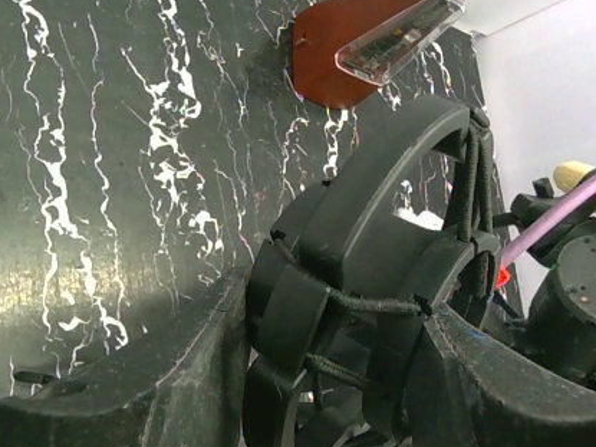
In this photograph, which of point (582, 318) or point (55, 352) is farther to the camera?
point (55, 352)

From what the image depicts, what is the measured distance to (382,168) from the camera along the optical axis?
0.12m

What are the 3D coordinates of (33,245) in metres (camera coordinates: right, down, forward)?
(-0.202, 0.016, 0.442)

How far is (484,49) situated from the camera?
3.216 feet

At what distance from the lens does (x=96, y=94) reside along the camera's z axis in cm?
49.7

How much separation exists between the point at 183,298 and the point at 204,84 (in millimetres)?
216

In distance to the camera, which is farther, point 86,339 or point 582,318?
point 86,339

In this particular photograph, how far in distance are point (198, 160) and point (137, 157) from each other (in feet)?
0.21

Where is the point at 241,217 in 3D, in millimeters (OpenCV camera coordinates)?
(-56, -6, 572)

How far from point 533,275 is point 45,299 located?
2.436 feet

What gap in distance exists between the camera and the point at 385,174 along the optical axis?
121mm

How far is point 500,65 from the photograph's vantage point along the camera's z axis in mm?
959

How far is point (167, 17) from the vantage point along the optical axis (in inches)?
21.98

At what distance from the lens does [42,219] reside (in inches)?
17.73

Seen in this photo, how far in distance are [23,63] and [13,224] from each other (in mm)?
132

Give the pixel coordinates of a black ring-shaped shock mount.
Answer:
(358, 257)

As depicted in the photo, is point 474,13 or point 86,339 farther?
point 474,13

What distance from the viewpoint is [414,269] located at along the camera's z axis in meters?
0.13
